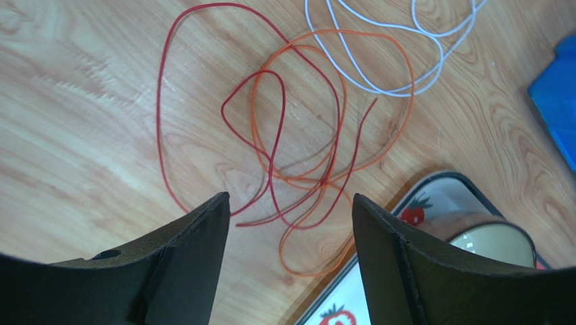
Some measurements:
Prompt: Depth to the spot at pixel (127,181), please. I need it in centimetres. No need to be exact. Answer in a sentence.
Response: The spot at pixel (127,181) sits about 22 cm away.

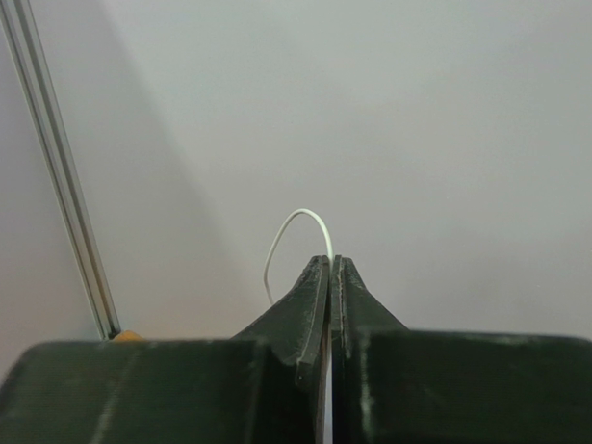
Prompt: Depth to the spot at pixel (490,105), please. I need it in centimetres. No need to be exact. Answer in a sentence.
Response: The spot at pixel (490,105) sits about 32 cm away.

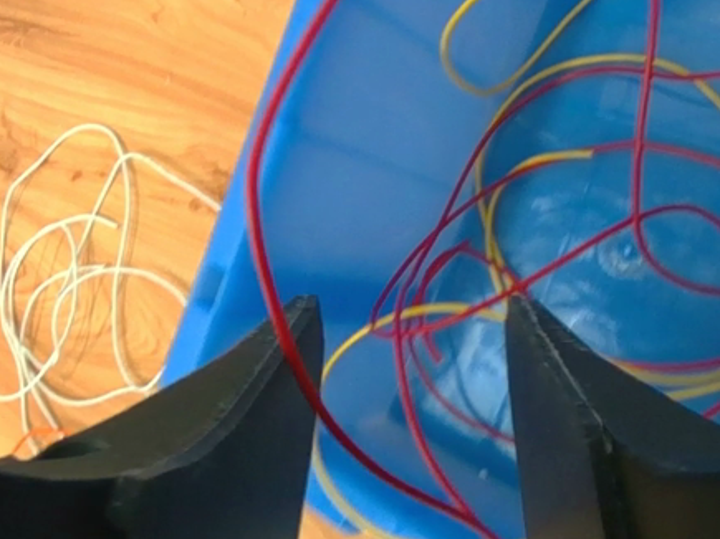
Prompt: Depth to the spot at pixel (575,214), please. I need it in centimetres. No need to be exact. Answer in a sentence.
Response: The spot at pixel (575,214) sits about 25 cm away.

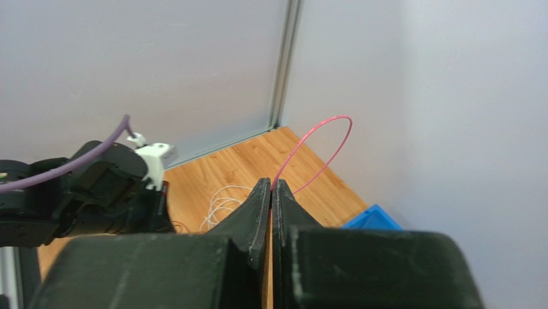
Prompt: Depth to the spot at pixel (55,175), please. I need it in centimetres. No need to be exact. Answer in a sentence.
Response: The spot at pixel (55,175) sits about 27 cm away.

